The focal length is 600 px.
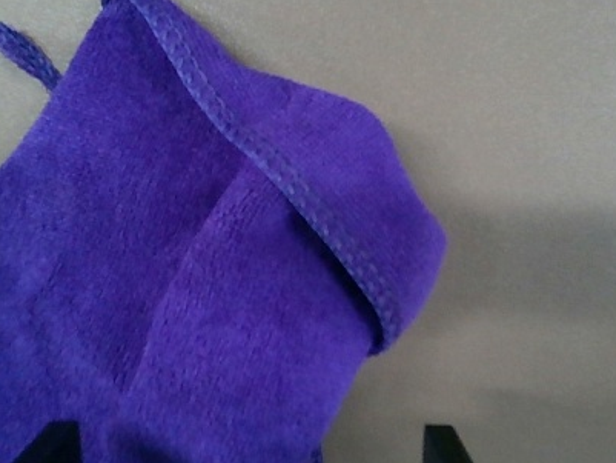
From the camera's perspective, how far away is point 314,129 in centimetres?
14.3

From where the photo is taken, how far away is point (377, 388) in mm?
188

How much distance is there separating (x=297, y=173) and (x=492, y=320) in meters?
0.086

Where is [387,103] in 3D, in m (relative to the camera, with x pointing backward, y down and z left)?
(-0.173, -0.037, -0.023)

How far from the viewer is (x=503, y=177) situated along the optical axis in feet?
0.578

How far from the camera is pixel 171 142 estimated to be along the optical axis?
0.505 ft

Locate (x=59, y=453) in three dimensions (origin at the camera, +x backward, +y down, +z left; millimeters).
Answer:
(-136, 51, 58)

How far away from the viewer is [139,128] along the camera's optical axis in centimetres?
15.4

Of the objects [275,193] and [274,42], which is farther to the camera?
[274,42]

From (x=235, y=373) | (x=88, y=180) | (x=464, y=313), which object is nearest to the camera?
(x=235, y=373)

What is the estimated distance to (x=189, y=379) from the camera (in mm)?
137

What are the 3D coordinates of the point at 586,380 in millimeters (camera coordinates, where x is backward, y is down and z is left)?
(-186, 46, -87)

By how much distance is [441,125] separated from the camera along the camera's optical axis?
0.174 meters

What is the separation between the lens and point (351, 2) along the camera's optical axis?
169 mm

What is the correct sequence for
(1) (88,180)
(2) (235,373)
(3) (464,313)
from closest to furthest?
(2) (235,373), (1) (88,180), (3) (464,313)

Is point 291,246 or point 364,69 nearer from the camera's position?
point 291,246

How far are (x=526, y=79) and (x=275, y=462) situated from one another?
0.125 metres

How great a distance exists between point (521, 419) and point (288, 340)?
0.095 metres

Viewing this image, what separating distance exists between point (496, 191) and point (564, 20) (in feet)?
0.170

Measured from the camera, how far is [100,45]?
155mm

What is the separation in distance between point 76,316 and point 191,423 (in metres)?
0.049

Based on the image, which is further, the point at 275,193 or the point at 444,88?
the point at 444,88

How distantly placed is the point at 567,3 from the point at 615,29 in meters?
0.016
